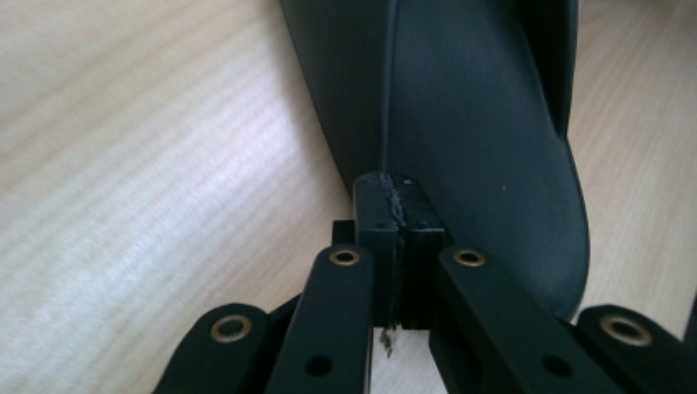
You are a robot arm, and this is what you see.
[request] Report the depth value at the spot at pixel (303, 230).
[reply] 0.123m
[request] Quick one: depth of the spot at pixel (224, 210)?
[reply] 0.117m
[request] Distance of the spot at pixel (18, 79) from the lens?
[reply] 0.109m
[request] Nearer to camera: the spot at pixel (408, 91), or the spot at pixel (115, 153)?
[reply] The spot at pixel (115, 153)
